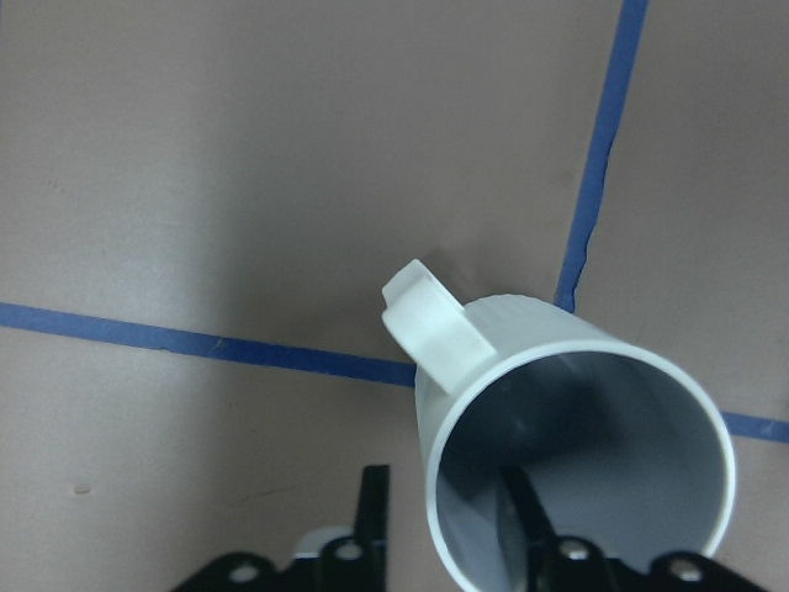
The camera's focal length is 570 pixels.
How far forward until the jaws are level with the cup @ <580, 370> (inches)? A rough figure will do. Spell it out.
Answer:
three inches
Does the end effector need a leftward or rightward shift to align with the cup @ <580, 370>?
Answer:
right
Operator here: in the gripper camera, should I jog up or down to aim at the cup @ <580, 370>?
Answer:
up
